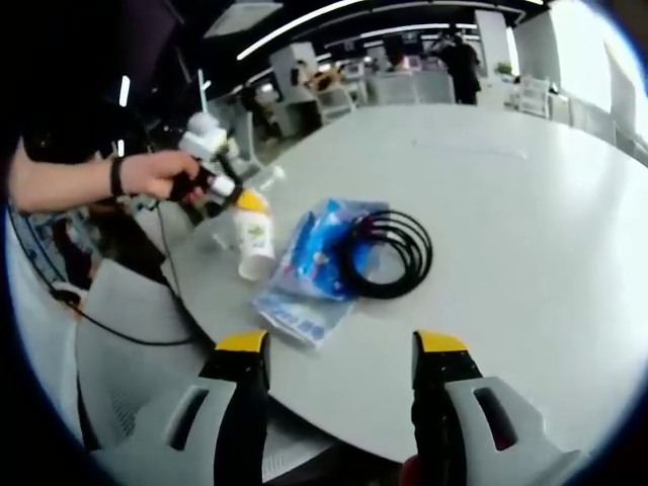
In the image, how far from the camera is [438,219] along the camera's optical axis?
0.914ft

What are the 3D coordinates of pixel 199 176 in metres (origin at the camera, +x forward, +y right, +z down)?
(0.267, -0.201, -0.091)

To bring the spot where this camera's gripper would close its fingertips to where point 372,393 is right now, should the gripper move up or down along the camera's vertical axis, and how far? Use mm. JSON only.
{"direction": "down", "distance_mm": 81}

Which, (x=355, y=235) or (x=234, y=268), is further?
(x=234, y=268)

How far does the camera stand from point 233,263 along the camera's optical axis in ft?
1.094

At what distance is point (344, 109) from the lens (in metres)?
2.518

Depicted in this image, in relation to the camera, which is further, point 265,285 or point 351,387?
point 265,285

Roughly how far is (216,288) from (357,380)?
258 mm

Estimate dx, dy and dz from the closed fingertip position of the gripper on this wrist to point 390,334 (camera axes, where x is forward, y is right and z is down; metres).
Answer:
(0.060, 0.042, 0.039)

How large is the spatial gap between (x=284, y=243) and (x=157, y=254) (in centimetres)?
173.0

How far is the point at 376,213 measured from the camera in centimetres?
26.8

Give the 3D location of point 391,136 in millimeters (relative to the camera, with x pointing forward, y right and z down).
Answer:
(561, 165, -293)

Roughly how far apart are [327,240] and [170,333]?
12.01 inches

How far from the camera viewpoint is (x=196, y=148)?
25.7cm

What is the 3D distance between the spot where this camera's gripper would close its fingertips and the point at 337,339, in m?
0.086

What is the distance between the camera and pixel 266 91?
3.424m

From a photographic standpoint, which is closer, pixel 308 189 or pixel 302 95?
pixel 308 189

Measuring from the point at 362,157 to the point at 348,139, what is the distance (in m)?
0.182

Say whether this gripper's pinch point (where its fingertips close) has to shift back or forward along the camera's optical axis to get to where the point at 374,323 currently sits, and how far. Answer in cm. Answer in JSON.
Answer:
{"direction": "forward", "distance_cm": 7.3}

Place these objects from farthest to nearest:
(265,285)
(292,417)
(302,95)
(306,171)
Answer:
(302,95) > (306,171) > (265,285) > (292,417)

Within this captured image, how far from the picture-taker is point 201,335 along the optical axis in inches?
10.62

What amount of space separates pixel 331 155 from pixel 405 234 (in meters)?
0.387

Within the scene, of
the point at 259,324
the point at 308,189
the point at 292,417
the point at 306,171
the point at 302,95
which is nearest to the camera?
the point at 292,417

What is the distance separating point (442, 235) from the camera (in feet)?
0.842

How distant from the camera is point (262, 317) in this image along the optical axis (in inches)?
9.45

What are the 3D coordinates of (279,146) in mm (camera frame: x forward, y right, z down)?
(3485, -966, -1609)

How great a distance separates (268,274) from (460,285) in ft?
0.805
